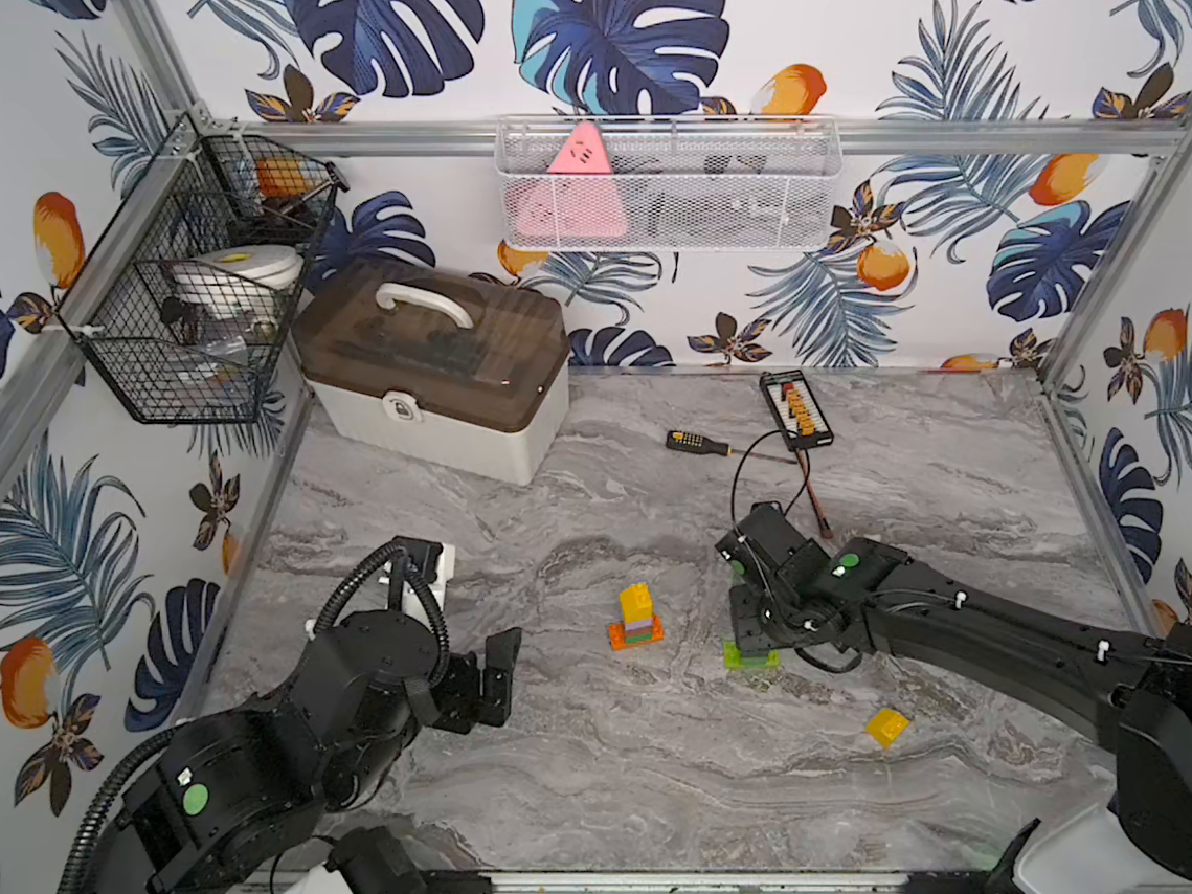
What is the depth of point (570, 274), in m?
1.136
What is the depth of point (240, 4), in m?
0.847
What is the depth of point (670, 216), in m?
0.984
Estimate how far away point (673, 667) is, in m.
0.927
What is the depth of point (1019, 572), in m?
1.016
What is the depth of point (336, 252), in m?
1.095
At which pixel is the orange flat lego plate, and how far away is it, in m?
(649, 631), 0.940 m
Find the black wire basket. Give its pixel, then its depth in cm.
(187, 291), 81.5 cm
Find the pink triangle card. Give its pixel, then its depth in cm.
(576, 201), 88.6 cm
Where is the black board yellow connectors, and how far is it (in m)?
(795, 405), 1.167 m
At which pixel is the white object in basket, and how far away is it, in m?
(244, 278), 0.811 m
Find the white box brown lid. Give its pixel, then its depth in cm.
(453, 364), 100.7 cm
